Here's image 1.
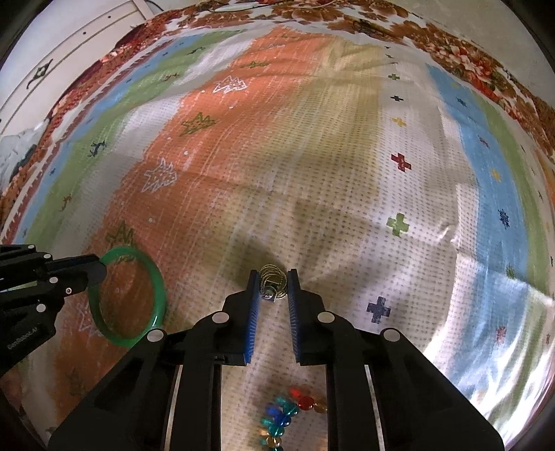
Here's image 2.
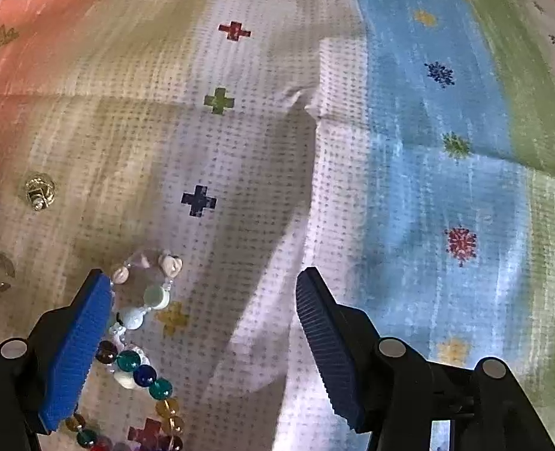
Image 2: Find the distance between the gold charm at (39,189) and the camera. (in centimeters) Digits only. 16.5
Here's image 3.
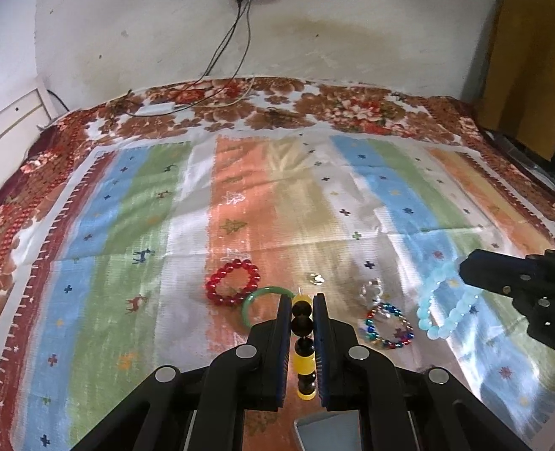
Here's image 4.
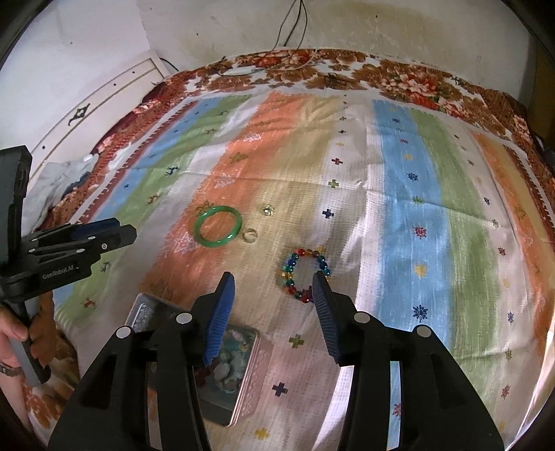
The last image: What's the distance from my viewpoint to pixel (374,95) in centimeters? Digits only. 51.3
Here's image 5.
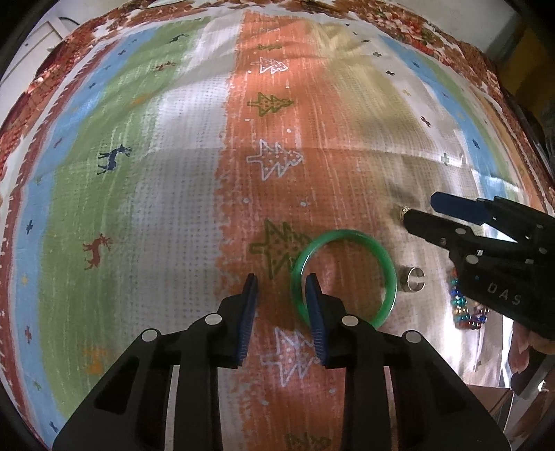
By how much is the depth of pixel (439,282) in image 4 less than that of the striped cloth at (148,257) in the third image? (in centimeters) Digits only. 14.1
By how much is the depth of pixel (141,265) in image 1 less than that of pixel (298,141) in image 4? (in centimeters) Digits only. 27.7
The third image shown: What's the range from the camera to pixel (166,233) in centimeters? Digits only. 38.9
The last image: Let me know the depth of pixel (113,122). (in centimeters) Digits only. 14.6
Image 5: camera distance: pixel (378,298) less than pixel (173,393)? No
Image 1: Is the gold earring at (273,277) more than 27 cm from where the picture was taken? No
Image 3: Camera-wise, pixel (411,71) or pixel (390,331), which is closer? pixel (390,331)
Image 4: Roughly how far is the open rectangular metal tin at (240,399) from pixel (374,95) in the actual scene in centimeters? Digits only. 73.5
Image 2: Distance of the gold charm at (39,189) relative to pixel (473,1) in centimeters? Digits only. 38.1
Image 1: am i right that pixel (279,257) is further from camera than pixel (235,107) No
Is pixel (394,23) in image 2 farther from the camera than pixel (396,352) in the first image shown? Yes
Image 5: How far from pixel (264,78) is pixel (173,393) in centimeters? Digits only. 28.1
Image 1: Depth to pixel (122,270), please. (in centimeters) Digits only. 13.0
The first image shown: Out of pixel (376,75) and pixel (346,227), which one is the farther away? pixel (376,75)
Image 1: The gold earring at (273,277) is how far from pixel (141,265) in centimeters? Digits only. 9.7
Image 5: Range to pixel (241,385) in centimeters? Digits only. 10.0
